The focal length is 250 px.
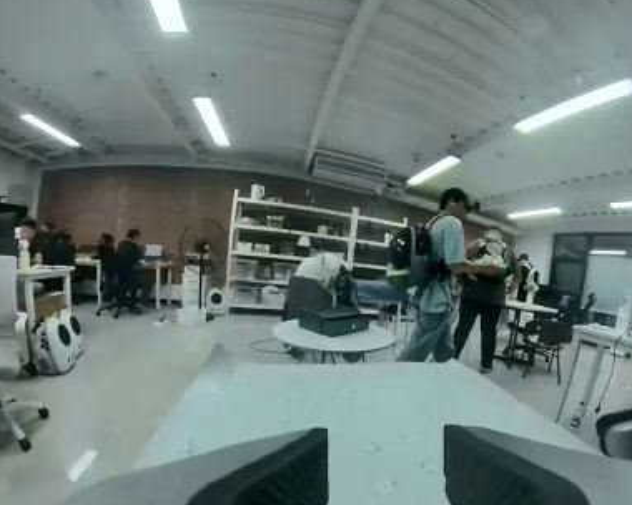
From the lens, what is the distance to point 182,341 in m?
2.619

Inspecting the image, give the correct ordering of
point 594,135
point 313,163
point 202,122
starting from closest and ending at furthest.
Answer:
1. point 594,135
2. point 202,122
3. point 313,163

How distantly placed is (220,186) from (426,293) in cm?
437.9

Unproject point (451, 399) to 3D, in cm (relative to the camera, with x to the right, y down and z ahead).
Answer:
(29.0, 32.3, 43.4)

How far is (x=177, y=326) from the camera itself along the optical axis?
317.8cm

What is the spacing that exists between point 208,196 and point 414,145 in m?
3.602

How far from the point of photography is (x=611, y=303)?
2797mm

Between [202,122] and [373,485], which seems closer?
[373,485]

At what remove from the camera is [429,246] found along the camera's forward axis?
145.1 centimetres

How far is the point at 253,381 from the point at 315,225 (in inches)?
167.93

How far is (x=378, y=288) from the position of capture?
2923 mm

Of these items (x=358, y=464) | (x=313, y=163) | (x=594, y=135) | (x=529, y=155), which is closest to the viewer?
(x=358, y=464)

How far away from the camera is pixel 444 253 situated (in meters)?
1.384

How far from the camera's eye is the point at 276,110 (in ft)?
10.848

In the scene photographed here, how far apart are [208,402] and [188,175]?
507.3cm

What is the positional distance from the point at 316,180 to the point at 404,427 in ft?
15.917

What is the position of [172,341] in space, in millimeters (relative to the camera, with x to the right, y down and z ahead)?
(-1610, 887, 2582)

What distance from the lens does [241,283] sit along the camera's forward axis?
423.6 centimetres

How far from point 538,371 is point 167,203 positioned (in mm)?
6277

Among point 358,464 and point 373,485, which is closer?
point 373,485

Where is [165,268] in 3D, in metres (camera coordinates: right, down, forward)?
(-2.739, 0.194, 4.496)

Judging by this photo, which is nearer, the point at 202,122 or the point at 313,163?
the point at 202,122

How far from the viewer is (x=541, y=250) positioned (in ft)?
14.875
